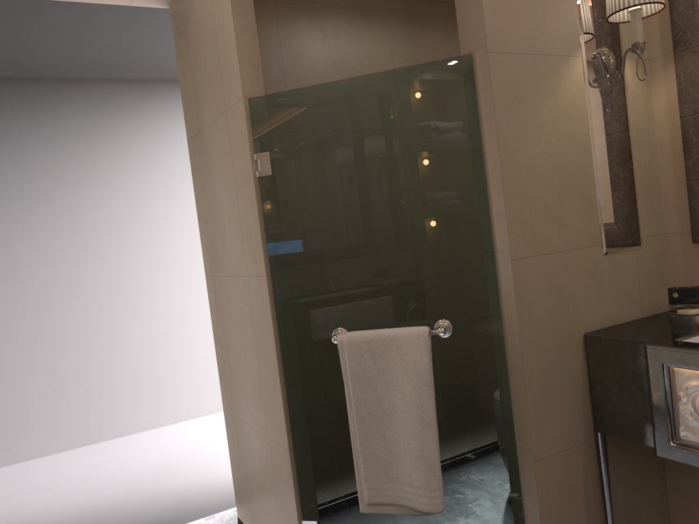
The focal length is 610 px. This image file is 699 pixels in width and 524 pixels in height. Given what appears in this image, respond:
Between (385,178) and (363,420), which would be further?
(385,178)

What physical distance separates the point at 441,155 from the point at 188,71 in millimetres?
3083

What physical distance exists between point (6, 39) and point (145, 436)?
278 centimetres

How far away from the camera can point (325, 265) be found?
17.8 ft

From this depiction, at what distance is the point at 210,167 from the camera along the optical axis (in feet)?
8.40

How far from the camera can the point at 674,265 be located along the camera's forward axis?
2224mm

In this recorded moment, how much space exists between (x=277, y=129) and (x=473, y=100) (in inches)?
75.3

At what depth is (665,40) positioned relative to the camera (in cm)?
215

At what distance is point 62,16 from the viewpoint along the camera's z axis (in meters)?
3.29

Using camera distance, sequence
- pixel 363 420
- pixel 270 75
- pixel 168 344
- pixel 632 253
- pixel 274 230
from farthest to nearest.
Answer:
pixel 274 230
pixel 168 344
pixel 270 75
pixel 632 253
pixel 363 420

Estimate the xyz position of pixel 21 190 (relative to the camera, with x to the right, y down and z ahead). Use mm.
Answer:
(-2286, -502, 4218)

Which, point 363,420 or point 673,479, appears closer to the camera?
point 363,420

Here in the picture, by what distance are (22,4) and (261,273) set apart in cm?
211

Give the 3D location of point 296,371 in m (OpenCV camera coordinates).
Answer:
(-0.43, 0.90, 4.97)

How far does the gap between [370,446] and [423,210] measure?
3.52 meters

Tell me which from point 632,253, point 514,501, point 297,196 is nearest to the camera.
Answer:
point 632,253

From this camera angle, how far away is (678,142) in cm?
215

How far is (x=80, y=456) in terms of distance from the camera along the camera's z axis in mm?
4163

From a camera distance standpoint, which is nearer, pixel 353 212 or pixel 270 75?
pixel 270 75

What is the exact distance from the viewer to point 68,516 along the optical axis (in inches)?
124

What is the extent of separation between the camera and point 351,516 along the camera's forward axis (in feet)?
15.9

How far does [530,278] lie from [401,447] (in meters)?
0.68

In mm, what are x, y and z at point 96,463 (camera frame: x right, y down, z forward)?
(-1655, 1320, 3962)
